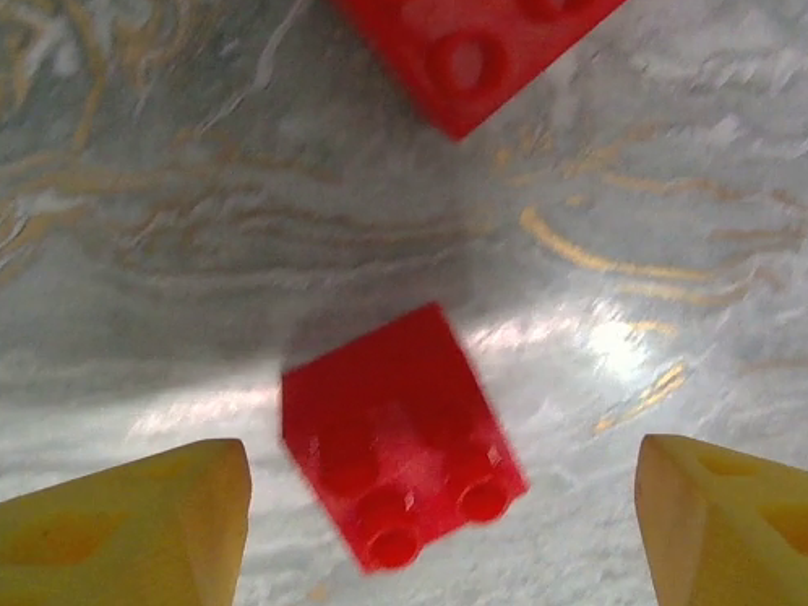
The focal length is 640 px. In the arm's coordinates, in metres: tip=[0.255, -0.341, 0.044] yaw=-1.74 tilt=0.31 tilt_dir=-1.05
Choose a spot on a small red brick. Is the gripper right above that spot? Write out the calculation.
Small red brick: at (399, 444)
Where the gripper would land: (427, 442)
Gap right in the image ~ -0.005 m
Gap up in the image ~ 0.000 m
Image right, in the arm's axes = (cos(yaw), sin(yaw)) = (cos(-1.74), sin(-1.74)) = (-0.168, -0.986)
Image up, in the arm's axes = (-sin(yaw), cos(yaw)) = (0.986, -0.168)
Move = gap right * image right + gap up * image up = -0.005 * (-0.168, -0.986) + 0.000 * (0.986, -0.168) = (0.001, 0.005) m
Goal = tip + move = (0.255, -0.341) + (0.001, 0.005) = (0.256, -0.336) m
Length of the move = sqrt(0.001**2 + 0.005**2) = 0.005 m
Lined up (within 0.02 m)? 0.005 < 0.02, so yes
